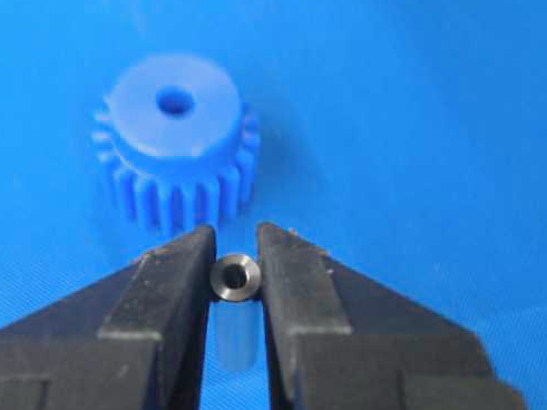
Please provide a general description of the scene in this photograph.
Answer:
A blue toothed gear with a raised round hub and a central hole rests on a blue surface. In the foreground, two dark gripper fingers are positioned on either side of a slim object with a pale, round, hollow-looking end and a blue lower portion.
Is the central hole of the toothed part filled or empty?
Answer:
The central hole is empty.
Is point (321,87) nearer the camera than point (389,274) is?
Answer:
No.
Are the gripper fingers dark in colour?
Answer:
Yes, the gripper fingers are dark in colour.
Between the shaft located at (235,277) and the small gear located at (175,140), which is nearer the lens?
Answer:
The shaft.
